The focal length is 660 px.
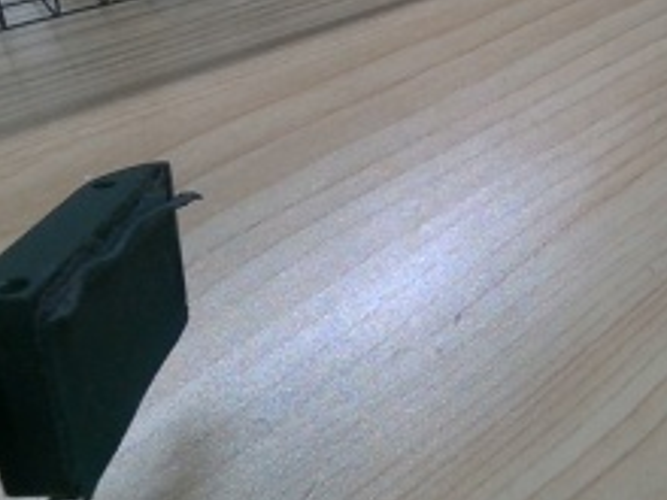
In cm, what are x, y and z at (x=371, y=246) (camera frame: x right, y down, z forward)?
(1.0, -0.1, 16.0)

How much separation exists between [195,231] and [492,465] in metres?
0.083

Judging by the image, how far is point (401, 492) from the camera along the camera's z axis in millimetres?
131

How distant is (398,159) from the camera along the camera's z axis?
0.575 ft

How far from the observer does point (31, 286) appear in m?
0.072

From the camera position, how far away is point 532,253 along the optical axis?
16.4cm

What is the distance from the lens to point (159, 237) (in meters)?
0.096

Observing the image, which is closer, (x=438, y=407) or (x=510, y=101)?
(x=438, y=407)

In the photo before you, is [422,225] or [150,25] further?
[150,25]

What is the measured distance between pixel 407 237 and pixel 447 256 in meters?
0.011

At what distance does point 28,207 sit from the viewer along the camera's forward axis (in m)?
0.155

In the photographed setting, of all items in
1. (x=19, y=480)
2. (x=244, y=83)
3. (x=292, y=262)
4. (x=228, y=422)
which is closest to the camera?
(x=19, y=480)

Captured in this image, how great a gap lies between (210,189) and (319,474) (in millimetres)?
72

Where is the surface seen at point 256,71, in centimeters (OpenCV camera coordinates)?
(-2.1, -5.1, 18.6)

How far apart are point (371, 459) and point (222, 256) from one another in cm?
5.6

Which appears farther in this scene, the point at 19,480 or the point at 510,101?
the point at 510,101

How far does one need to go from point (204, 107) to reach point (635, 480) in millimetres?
137

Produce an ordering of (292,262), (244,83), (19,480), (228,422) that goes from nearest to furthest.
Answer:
(19,480) < (228,422) < (292,262) < (244,83)

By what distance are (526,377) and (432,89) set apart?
0.293ft

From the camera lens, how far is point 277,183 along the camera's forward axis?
16.6 cm

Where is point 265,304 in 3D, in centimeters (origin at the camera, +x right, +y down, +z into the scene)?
(-1.5, 1.2, 14.9)

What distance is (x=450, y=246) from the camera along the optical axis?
0.162 meters

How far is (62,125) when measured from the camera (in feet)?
0.551
